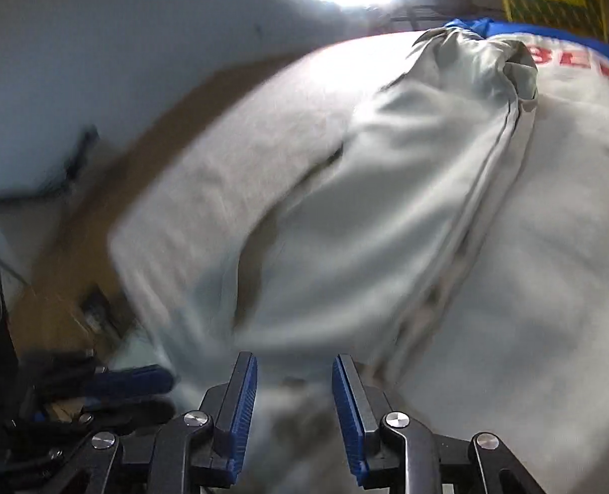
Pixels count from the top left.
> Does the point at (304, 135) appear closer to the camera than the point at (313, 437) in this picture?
Nope.
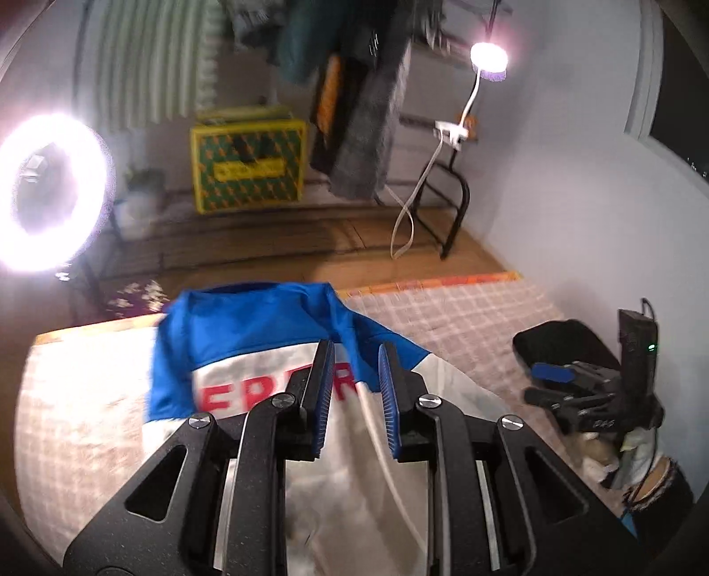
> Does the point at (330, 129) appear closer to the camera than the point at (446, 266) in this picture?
Yep.
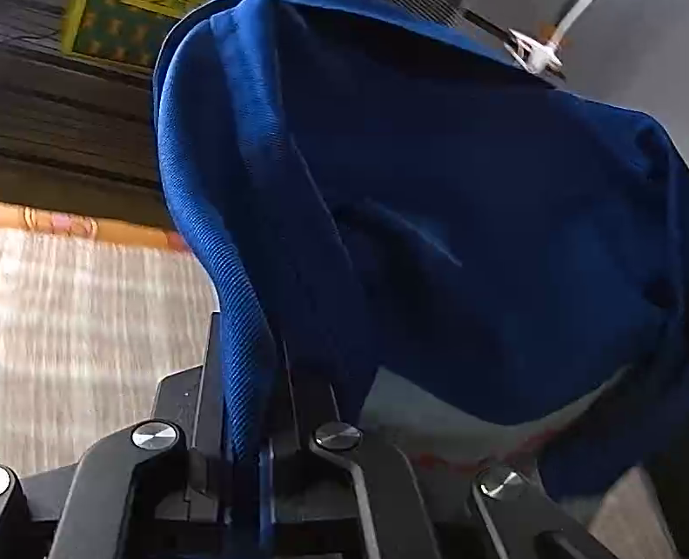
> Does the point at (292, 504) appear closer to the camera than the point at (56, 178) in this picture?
Yep.
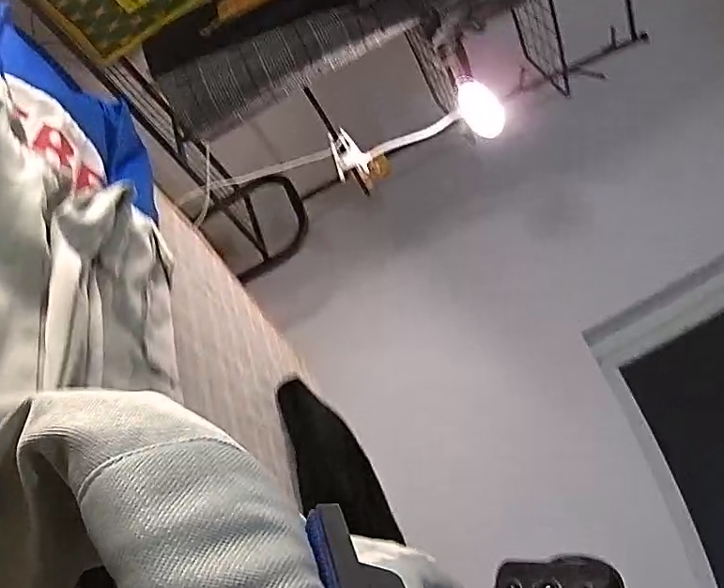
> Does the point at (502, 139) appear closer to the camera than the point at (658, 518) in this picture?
Nope.
